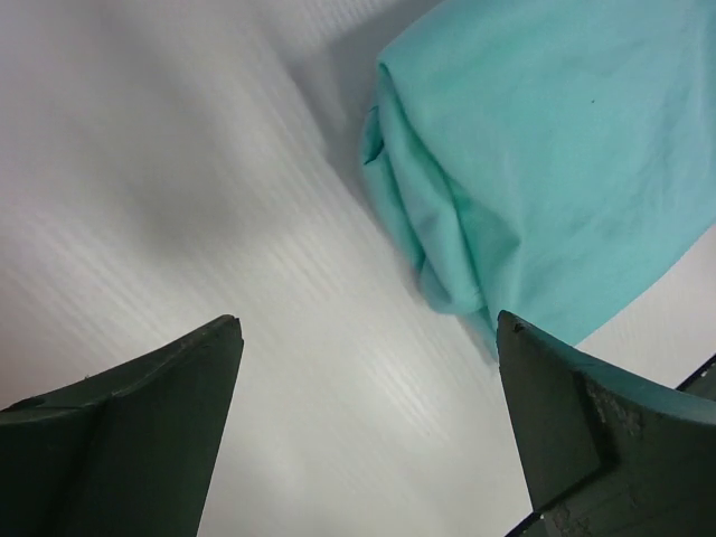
Query: checking depth order, the spot at <669, 49> or the spot at <87, 106> nearer the camera?
Result: the spot at <87, 106>
Query: What depth does the camera see the spot at <71, 35> at? A rough figure will do.
Result: 136 mm
Query: If I drew a straight line from the spot at <71, 35> to the spot at <382, 49>, how long would it be? A rough figure will do.
Result: 108 mm
Query: please estimate depth for the spot at <595, 422>
A rough figure will do.
Result: 82 mm
Query: Determine the additional camera distance of the spot at <431, 354> over the spot at <382, 49>. A rough figure will do.
Result: 79 mm
